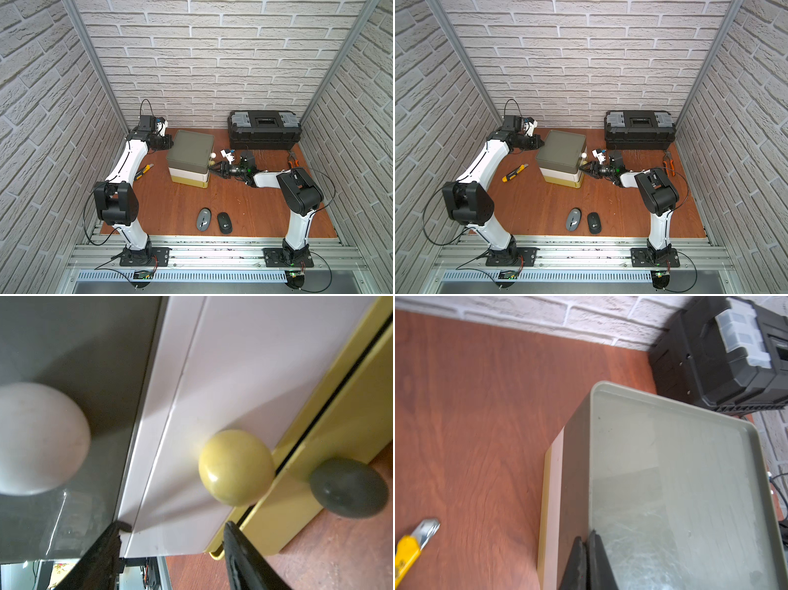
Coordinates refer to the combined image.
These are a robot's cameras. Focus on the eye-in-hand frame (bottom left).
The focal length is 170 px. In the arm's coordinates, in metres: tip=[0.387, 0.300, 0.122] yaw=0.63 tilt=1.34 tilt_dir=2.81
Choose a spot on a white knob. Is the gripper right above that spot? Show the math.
White knob: at (22, 439)
Where the gripper would land: (288, 532)
Offset right in the image: about 0.045 m (measured in the arm's xy plane; from this camera angle, the point appears left of the landing spot)
Offset up in the image: about 0.023 m
Image right, in the arm's axes = (cos(yaw), sin(yaw)) = (cos(0.63), sin(0.63)) = (0.808, 0.589)
Image up, in the arm's axes = (-sin(yaw), cos(yaw)) = (-0.589, 0.808)
Move = offset right * image right + offset up * image up = 0.045 * (0.808, 0.589) + 0.023 * (-0.589, 0.808) = (0.023, 0.045) m
New position = tip + move = (0.387, 0.300) + (0.023, 0.045) = (0.410, 0.345) m
Length of the move = sqrt(0.023^2 + 0.045^2) = 0.051 m
Lined up (within 0.02 m)? 0.051 >= 0.02, so no
